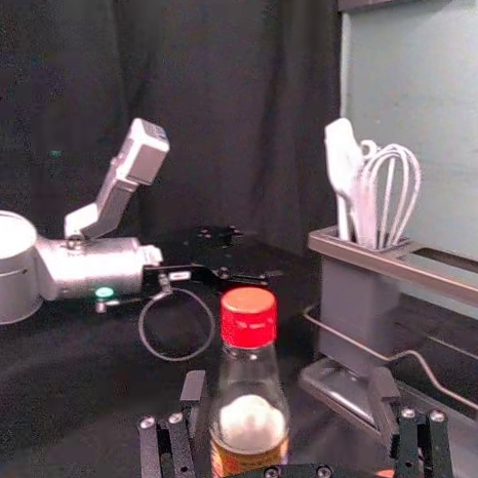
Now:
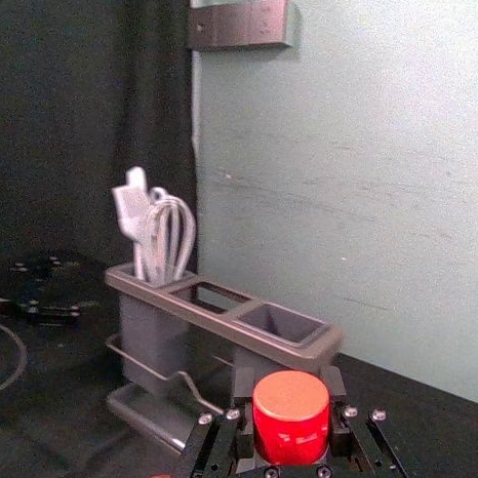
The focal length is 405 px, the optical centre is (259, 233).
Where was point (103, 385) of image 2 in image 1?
[289, 360]
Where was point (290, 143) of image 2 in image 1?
[459, 105]
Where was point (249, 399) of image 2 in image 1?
on the gripper
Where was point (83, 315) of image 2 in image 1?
[271, 285]
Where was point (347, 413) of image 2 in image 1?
on the gripper
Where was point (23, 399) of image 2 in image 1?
[212, 366]
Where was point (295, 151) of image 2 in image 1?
[466, 114]
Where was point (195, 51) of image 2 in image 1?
[345, 14]
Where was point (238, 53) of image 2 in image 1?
[396, 9]
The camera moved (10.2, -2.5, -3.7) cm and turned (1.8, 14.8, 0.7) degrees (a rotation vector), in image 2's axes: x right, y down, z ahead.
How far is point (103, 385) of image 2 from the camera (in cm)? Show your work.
Match in image 1: (289, 360)
Lens distortion: small
Corrected for the turn = (289, 360) rotated by (-1.8, -14.8, -0.7) degrees = (185, 376)
Shift in x = 185 - 103 = 82 px
Pixels from centre = 185 - 259 = -74 px
Depth = (focal length · move right - pixels from centre · move ahead) / shift = (405 · 10.2 - (-74) · (-3.7)) / 82 = (4131 - 273.8) / 82 = 3857.2 / 82 = 47.0 cm
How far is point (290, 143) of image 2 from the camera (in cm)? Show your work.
Match in image 1: (459, 105)
Lens distortion: small
Corrected for the turn = (459, 105) rotated by (-1.8, -14.8, -0.7) degrees = (339, 127)
Shift in x = 339 - 290 = 49 px
Pixels from centre = 339 - 259 = 80 px
Depth = (focal length · move right - pixels from centre · move ahead) / shift = (405 · 10.2 - 80 · (-3.7)) / 49 = (4131 - (-296)) / 49 = 4427 / 49 = 90.3 cm
